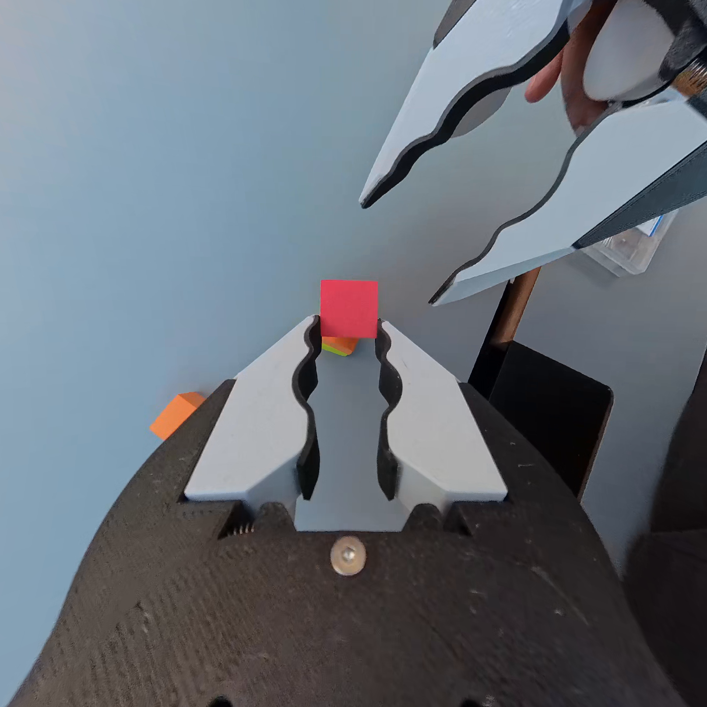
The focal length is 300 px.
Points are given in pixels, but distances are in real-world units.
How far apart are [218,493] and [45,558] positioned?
8.68 inches

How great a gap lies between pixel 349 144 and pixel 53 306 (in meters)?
0.232

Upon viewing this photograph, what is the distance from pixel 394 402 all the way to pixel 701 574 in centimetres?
24.3

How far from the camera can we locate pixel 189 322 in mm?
201

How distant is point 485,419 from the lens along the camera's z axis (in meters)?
0.082

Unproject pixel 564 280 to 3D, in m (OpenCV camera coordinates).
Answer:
(0.168, -0.059, 0.236)

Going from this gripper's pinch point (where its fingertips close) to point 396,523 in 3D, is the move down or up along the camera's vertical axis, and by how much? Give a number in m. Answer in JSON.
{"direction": "down", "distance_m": 0.134}

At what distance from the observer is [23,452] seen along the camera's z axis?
184 mm

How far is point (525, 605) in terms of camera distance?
45 mm

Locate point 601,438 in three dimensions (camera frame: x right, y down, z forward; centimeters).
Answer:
(19.3, 6.6, 23.1)

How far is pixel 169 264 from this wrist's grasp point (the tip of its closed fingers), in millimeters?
143

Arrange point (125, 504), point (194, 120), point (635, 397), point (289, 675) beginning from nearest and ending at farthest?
point (289, 675) → point (125, 504) → point (194, 120) → point (635, 397)

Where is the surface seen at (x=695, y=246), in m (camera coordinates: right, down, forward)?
(0.291, -0.091, 0.252)

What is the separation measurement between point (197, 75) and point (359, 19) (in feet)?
0.437

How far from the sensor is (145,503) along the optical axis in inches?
2.42

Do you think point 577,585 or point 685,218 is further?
point 685,218

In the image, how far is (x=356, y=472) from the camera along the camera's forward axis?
0.207 metres

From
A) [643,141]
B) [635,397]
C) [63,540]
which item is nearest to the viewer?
[643,141]

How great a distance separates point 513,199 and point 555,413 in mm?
171

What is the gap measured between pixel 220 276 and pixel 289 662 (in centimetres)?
20.9

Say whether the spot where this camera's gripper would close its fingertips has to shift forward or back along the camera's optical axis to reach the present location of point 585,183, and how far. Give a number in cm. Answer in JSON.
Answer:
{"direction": "back", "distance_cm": 5.3}

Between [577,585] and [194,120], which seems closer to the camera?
[577,585]

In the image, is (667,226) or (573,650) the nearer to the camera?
(573,650)

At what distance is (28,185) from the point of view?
0.195m

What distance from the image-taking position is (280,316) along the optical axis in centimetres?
20.9

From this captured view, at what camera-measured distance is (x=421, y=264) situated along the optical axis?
0.224 metres

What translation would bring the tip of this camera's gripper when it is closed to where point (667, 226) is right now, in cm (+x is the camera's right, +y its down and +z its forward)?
(24.3, -8.4, 7.7)
